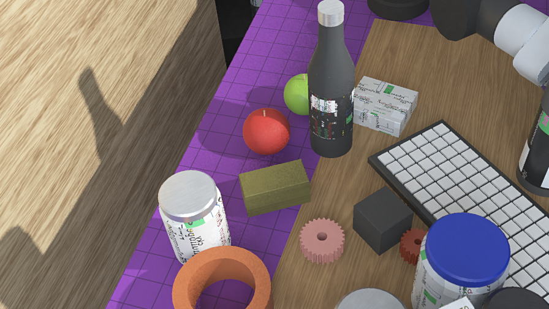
Q: How far does the gear located at [321, 241] lie from the point of view of this shot?
A) 730mm B) 349mm
A: A
Q: Need depth of point [366, 137] from the camera.
A) 90mm B) 191mm C) 862mm D) 405mm
A: C
Q: Camera distance of the jar located at [460, 262]?
A) 189mm B) 580mm C) 331mm
A: B
